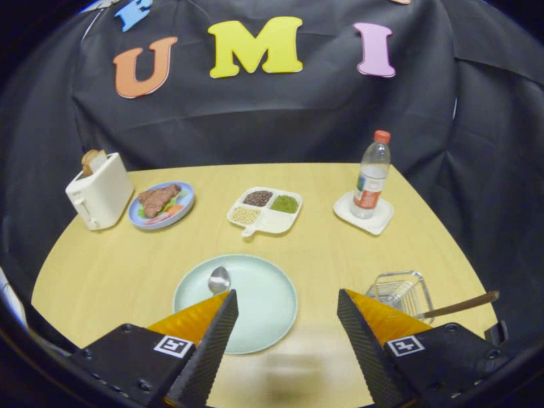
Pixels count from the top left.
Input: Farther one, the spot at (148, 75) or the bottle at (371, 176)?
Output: The spot at (148, 75) lies farther out.
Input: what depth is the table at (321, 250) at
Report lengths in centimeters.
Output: The camera is 41.4 cm from the table at (321, 250).
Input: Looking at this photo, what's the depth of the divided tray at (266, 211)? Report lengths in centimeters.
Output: Its depth is about 50.6 cm.
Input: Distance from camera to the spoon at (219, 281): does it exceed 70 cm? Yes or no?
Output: no
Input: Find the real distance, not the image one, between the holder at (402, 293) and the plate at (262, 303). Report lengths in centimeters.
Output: My estimate is 23.6 cm.
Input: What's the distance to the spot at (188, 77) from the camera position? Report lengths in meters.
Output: About 0.642 m from the camera.
